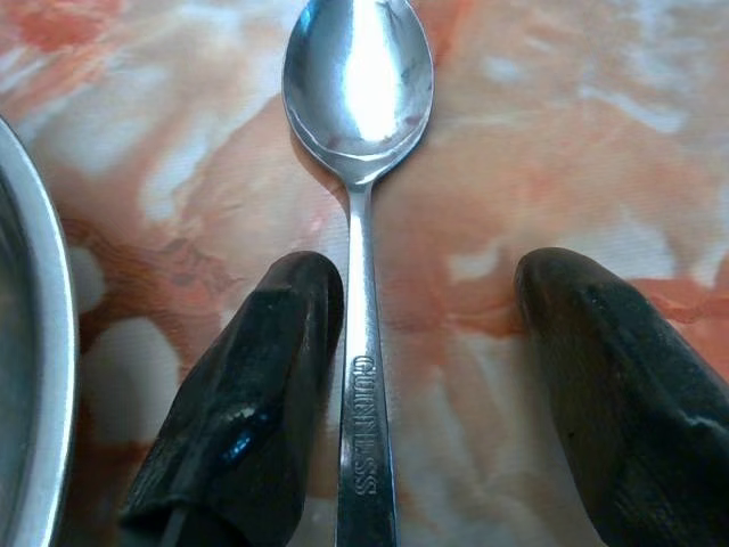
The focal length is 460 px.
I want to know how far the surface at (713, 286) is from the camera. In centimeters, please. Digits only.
10.3
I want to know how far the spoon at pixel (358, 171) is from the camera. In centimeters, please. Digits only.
10.3
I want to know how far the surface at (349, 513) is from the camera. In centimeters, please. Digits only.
7.0
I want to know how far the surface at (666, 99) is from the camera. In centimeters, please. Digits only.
12.7
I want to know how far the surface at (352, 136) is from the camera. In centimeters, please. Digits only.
10.8
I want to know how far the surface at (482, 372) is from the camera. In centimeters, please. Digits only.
9.6
